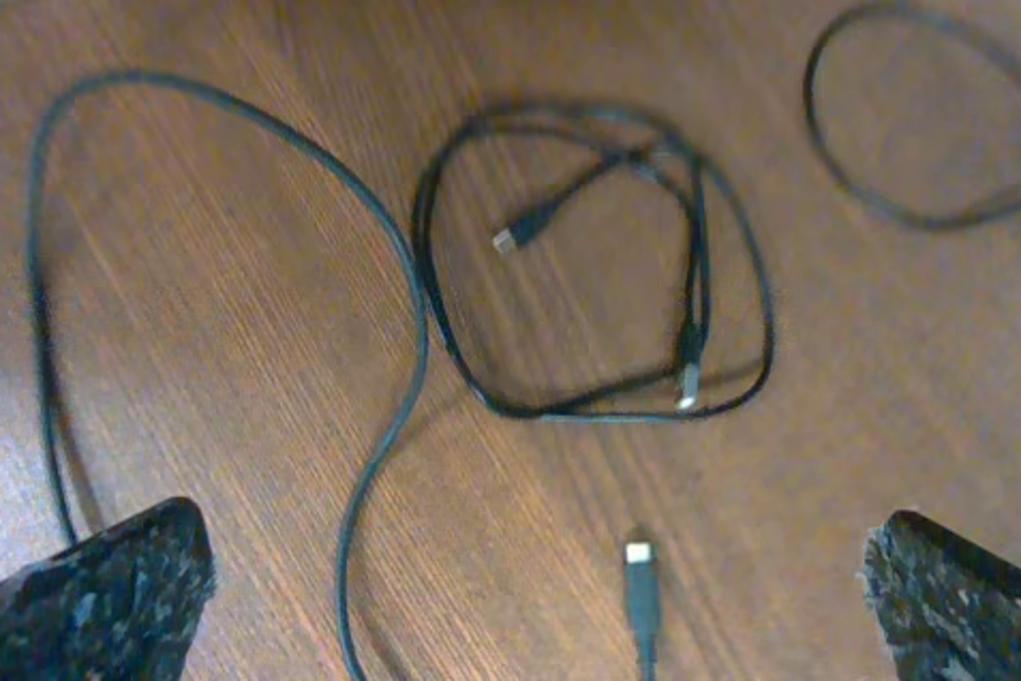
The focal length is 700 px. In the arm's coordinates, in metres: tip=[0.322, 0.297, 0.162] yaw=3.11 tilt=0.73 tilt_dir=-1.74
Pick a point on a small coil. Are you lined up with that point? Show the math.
Small coil: at (598, 414)
Going straight down, the gripper lands at: (492, 503)
Error right in the picture: about 0.040 m
Error up in the picture: about 0.034 m
Picture right, in the arm's axes = (cos(yaw), sin(yaw)) = (cos(3.11), sin(3.11)) = (-1.000, 0.032)
Picture up, in the arm's axes = (-sin(yaw), cos(yaw)) = (-0.032, -1.000)
Move = error right * picture right + error up * picture up = 0.040 * (-1.000, 0.032) + 0.034 * (-0.032, -1.000) = (-0.041, -0.033) m
New position = tip + move = (0.322, 0.297) + (-0.041, -0.033) = (0.281, 0.264) m
Length of the move = sqrt((-0.041)^2 + (-0.033)^2) = 0.053 m
Lined up (within 0.02 m)? 0.053 >= 0.02, so no
